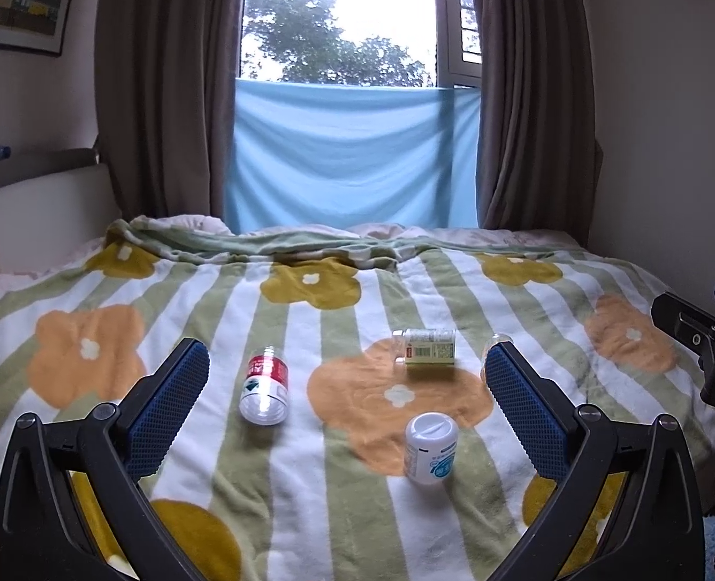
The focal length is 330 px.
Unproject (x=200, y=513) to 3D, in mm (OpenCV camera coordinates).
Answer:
(-166, 253, 272)

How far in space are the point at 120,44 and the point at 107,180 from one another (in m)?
0.557

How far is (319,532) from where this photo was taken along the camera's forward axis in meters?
0.283

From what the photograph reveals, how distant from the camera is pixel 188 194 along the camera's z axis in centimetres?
104.6

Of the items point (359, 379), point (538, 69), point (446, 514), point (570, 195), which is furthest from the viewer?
point (570, 195)

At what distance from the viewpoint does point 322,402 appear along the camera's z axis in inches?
18.45

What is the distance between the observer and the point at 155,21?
731 mm

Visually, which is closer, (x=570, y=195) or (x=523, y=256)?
(x=523, y=256)

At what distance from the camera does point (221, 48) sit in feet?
2.831

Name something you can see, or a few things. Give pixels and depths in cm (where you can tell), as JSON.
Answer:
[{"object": "green-labelled bottle", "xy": [426, 345], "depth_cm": 52.1}, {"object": "striped flower blanket", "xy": [220, 461], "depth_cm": 34.7}, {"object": "red-labelled bottle", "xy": [265, 386], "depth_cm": 41.4}, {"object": "blue label", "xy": [442, 466], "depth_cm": 33.5}, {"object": "white headboard cushion", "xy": [41, 219]}]

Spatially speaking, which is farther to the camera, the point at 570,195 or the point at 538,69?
the point at 570,195

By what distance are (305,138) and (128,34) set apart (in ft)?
2.926

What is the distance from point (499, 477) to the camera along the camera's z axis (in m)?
0.335

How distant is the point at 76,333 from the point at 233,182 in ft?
3.184

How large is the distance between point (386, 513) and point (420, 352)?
271 millimetres

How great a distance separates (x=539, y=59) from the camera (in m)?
0.971

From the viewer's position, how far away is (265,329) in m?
0.627

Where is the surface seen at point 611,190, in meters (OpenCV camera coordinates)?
(1.114, -0.390, 1.074)
